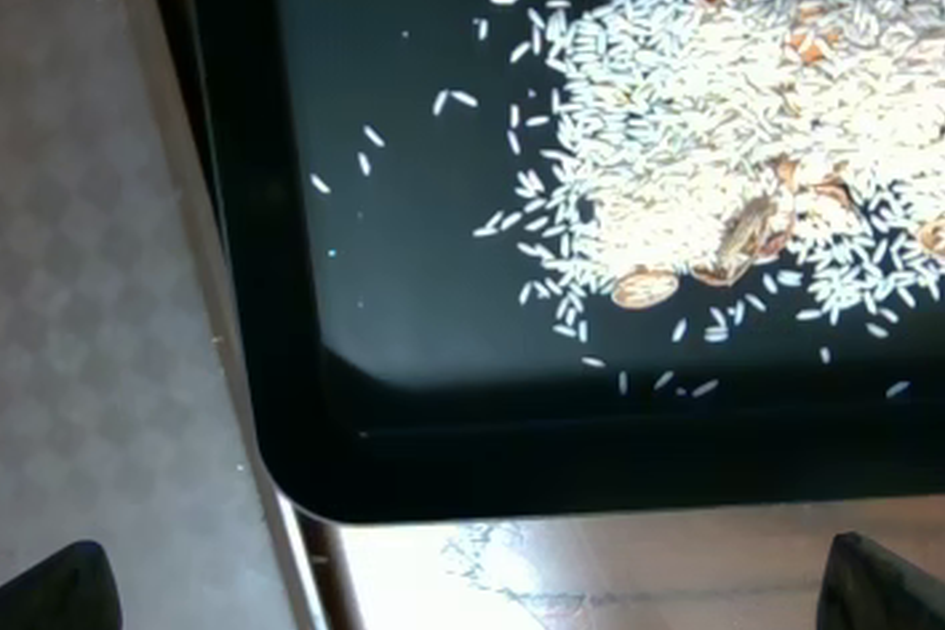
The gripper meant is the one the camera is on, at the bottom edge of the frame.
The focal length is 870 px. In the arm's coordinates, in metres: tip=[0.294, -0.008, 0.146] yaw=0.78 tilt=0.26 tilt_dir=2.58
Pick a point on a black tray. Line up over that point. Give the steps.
Black tray: pixel (439, 417)
Going straight down, the gripper lands at: (486, 324)
Gap right in the picture ≈ -0.013 m
Gap up in the picture ≈ -0.029 m
Picture right, in the arm's axes = (cos(yaw), sin(yaw)) = (cos(0.78), sin(0.78)) = (0.711, 0.703)
Picture up, in the arm's axes = (-sin(yaw), cos(yaw)) = (-0.703, 0.711)
Move = gap right * picture right + gap up * picture up = -0.013 * (0.711, 0.703) + (-0.029) * (-0.703, 0.711) = (0.011, -0.030) m
Target = tip + move = (0.294, -0.008) + (0.011, -0.030) = (0.305, -0.038) m
Distance to move = sqrt(0.011^2 + (-0.030)^2) = 0.032 m
Lined up already (within 0.02 m)? 0.032 >= 0.02, so no
